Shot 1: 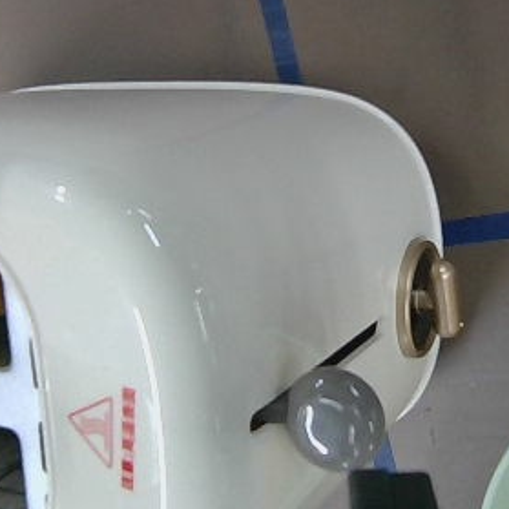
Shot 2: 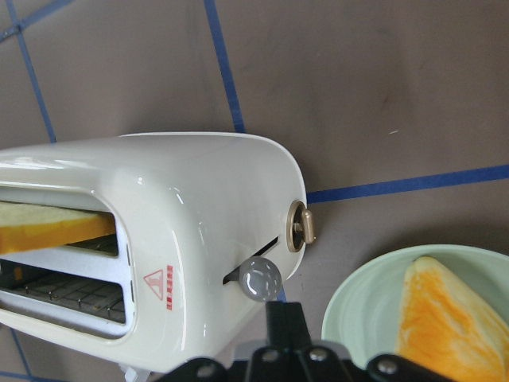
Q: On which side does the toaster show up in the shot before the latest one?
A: left
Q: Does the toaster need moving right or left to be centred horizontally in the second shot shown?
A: right
